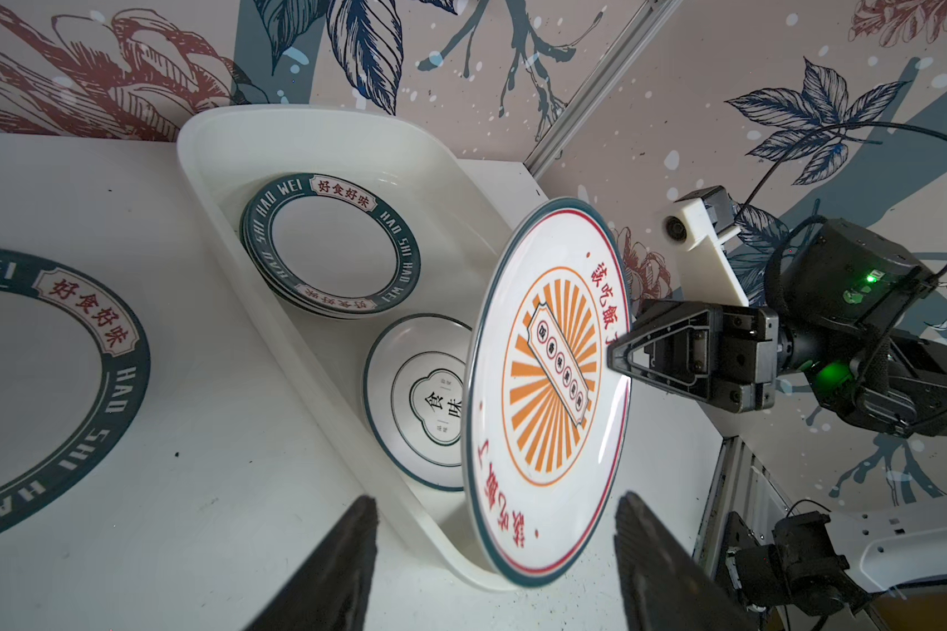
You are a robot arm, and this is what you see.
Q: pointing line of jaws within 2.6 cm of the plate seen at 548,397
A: no
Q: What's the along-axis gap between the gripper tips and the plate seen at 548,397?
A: About 9.4 cm, forward only.
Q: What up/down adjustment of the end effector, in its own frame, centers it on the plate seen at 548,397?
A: Shift 4.7 cm down.
